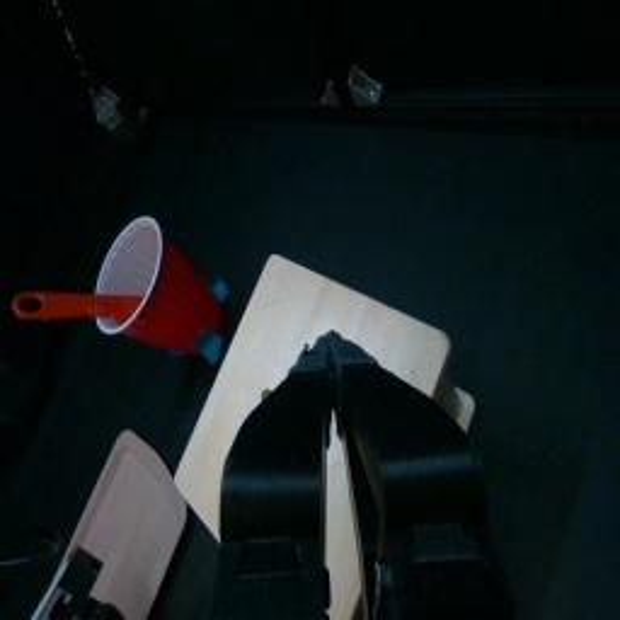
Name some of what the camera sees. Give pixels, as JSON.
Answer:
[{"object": "white box", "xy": [330, 328]}]

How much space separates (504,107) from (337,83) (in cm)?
17.1

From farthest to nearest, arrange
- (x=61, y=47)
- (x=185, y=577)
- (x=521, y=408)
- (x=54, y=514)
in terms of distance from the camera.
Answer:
(x=61, y=47) → (x=54, y=514) → (x=185, y=577) → (x=521, y=408)

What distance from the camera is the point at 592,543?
0.220 meters

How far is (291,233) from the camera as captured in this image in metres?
0.411

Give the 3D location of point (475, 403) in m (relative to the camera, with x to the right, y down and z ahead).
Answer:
(0.120, 0.052, 0.277)

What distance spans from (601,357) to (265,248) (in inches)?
12.12

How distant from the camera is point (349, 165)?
40.7 cm

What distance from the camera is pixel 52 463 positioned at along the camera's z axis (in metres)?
0.485

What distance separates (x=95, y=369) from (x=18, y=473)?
0.513 ft

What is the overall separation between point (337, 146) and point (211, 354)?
0.718 ft

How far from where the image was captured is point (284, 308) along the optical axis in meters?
0.259

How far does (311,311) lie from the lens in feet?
0.814

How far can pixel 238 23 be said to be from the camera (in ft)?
1.368

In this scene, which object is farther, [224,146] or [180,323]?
[224,146]

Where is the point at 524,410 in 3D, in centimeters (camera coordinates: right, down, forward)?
(14.7, 5.3, 26.1)

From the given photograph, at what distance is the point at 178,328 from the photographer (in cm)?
36.1

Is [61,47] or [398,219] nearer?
[398,219]
